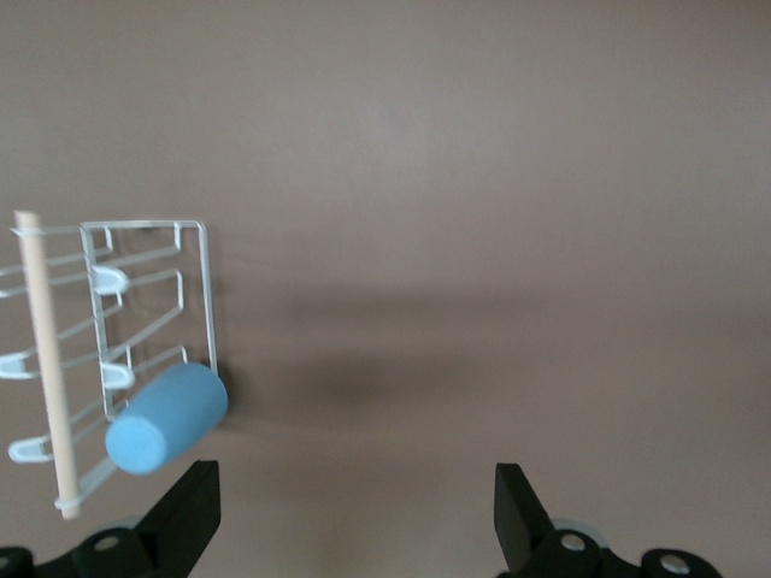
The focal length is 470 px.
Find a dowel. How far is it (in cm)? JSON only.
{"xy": [47, 375], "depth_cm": 36.3}
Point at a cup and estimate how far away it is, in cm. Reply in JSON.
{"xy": [166, 419], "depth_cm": 41.8}
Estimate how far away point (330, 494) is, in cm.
56.7
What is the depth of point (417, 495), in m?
0.566
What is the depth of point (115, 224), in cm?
50.4
